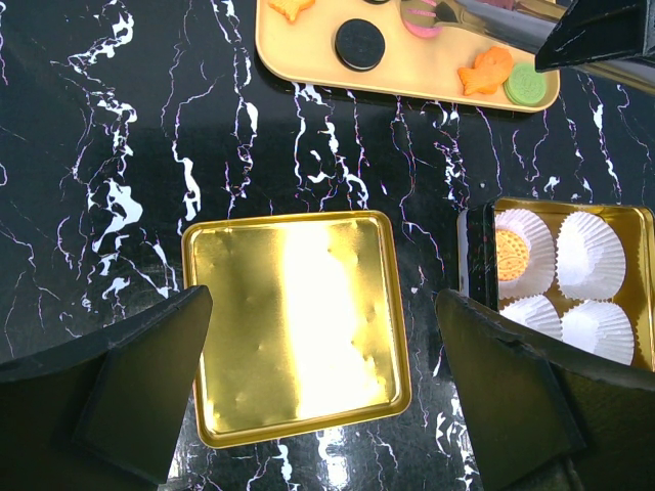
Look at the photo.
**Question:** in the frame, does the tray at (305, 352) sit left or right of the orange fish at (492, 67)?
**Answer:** Left

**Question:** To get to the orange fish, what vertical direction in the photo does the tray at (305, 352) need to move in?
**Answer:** Up

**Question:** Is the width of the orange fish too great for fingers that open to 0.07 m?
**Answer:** No

